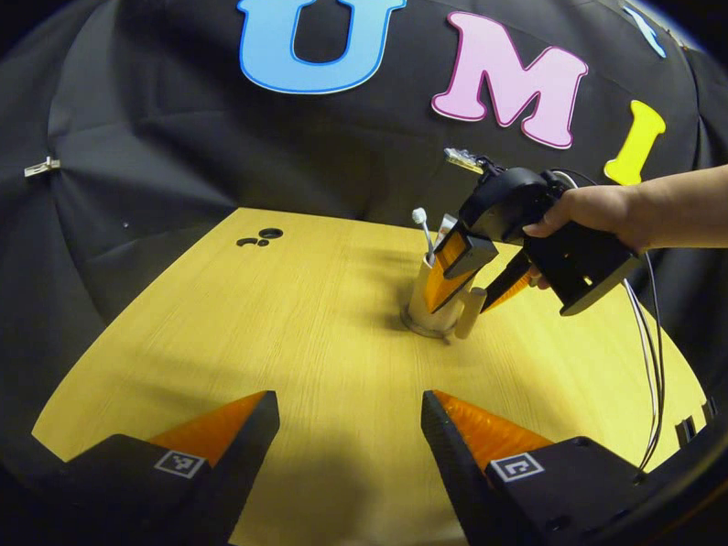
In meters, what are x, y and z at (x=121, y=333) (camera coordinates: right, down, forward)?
(-0.334, 0.096, 0.294)

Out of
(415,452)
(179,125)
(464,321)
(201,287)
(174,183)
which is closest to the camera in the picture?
(415,452)

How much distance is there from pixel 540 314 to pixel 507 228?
1.079 feet

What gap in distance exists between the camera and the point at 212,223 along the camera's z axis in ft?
2.17

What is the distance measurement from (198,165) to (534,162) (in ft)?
2.55

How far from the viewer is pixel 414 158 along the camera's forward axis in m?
0.57

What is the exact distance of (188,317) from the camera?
0.35 m

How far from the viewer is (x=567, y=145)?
1.651ft

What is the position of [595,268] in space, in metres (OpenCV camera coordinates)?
(0.190, -0.003, 0.185)

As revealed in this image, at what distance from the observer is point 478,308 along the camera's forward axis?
0.34m

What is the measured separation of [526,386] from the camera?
33.2 cm

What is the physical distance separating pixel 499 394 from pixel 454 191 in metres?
0.50

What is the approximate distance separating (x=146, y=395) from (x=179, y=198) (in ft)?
1.75

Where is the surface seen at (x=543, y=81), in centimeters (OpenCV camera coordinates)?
(38.9, -46.0, 40.6)

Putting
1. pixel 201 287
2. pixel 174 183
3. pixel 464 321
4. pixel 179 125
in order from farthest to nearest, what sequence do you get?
pixel 174 183 → pixel 179 125 → pixel 201 287 → pixel 464 321

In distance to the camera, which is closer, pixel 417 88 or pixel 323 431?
pixel 323 431

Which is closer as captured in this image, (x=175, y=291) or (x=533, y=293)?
(x=175, y=291)

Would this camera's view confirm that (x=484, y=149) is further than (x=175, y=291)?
Yes

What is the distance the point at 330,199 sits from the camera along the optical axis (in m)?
0.66

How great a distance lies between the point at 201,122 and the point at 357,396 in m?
0.66

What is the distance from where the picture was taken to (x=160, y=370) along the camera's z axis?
0.27 metres

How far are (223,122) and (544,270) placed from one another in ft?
2.12

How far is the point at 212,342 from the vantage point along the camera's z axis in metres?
0.33
